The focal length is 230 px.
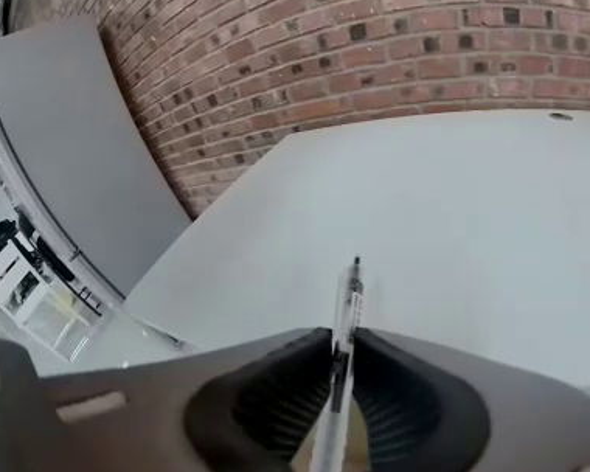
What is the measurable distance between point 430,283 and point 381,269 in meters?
0.05

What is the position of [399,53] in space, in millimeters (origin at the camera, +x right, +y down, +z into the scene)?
(236, -443, 430)

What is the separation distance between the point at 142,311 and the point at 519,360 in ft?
1.30

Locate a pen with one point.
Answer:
(348,303)

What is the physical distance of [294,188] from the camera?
399mm

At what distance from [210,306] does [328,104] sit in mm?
596

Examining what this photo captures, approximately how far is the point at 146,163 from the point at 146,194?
0.14 meters

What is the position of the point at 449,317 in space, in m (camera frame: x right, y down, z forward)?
(0.118, 0.067, 0.155)

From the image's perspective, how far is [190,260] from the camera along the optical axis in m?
0.34

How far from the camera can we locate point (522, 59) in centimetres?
29.2

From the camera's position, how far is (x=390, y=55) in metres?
0.44

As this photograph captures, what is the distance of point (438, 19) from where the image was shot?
0.34 m

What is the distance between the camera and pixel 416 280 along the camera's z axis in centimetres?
19.2

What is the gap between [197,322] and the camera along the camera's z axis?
25.0 centimetres

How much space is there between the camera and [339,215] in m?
0.30

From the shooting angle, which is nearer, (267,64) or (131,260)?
(267,64)

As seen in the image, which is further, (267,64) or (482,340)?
(267,64)

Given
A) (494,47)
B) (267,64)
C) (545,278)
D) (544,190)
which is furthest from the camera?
(267,64)
